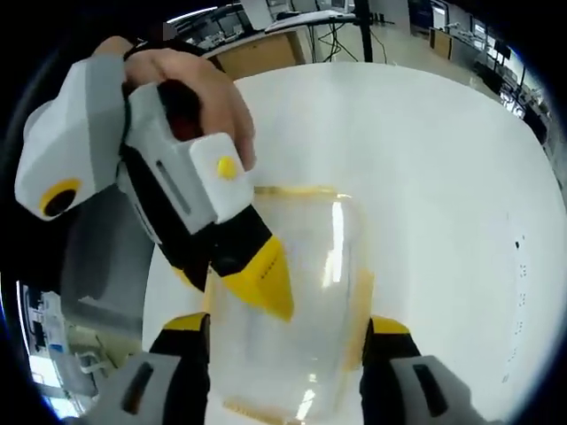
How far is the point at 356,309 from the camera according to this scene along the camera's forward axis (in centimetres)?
15.7

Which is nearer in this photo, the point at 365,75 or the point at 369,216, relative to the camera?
the point at 369,216

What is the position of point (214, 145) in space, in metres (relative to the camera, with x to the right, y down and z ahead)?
(-0.024, -0.028, 0.057)

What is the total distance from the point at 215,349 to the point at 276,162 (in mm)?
257

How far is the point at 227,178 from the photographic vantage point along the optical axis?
6.1cm

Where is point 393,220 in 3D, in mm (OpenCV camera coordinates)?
(118, -7, 177)

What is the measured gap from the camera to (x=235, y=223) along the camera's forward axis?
69 mm

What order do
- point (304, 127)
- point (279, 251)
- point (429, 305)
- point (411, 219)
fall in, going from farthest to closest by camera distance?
1. point (304, 127)
2. point (411, 219)
3. point (429, 305)
4. point (279, 251)

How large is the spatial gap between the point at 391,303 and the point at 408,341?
0.110 m

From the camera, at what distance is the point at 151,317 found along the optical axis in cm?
21.7

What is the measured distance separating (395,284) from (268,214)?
0.527ft

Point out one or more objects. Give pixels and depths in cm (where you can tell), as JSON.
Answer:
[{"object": "yellow latch", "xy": [363, 301]}, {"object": "grey chair", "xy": [106, 257]}, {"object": "container", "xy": [301, 266], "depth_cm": 18.8}]

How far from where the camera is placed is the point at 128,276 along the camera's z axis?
24.9 centimetres

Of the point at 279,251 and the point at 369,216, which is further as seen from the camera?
the point at 369,216

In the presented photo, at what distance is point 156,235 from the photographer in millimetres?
107

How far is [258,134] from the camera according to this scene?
283 millimetres

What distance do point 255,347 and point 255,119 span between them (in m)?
0.359

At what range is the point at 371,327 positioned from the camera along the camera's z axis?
0.246 ft
